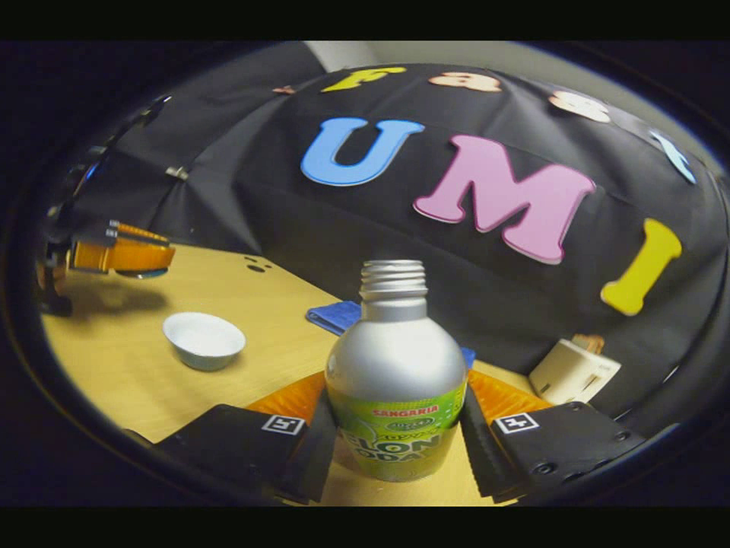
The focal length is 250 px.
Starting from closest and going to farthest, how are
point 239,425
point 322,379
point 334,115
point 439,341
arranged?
1. point 239,425
2. point 439,341
3. point 322,379
4. point 334,115

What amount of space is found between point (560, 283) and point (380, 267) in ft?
1.738

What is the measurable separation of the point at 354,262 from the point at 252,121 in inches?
22.94

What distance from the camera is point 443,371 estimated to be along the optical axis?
8.7 cm

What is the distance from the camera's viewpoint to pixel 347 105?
1.661 feet

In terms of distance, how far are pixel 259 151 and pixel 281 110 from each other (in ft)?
0.613

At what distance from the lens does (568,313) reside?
410mm

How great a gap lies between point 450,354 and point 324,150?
63.6 centimetres

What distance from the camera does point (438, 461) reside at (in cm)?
10.2

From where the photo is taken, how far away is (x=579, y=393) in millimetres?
271

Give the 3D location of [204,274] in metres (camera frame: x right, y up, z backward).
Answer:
(-0.354, 0.002, -0.448)

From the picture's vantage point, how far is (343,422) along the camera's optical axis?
0.317 ft

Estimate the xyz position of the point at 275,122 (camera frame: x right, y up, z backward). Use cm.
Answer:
(-30.0, 53.5, -58.0)

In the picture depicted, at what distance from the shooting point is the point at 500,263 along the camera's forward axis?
0.471 meters

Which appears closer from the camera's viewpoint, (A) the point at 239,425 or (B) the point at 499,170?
(A) the point at 239,425

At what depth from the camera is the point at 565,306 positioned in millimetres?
413

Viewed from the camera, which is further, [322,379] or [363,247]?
[363,247]

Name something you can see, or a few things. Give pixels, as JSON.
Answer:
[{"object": "cup", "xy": [204, 339]}]
